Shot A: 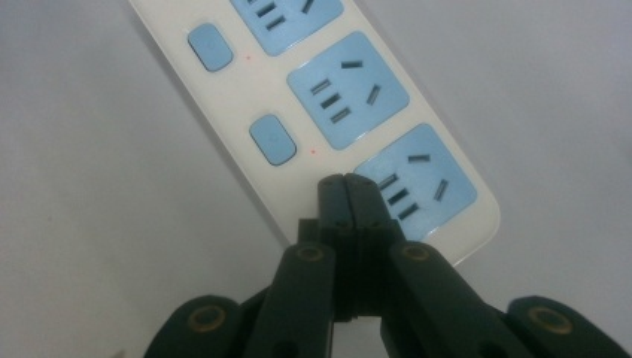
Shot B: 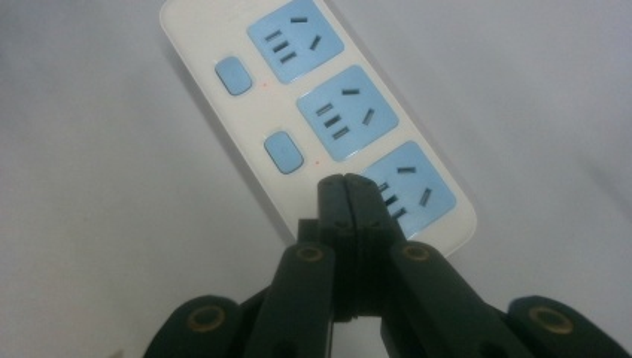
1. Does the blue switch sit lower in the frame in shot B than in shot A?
no
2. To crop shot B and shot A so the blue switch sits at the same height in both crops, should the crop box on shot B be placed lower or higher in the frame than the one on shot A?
higher
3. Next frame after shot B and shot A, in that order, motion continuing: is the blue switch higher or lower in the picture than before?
lower
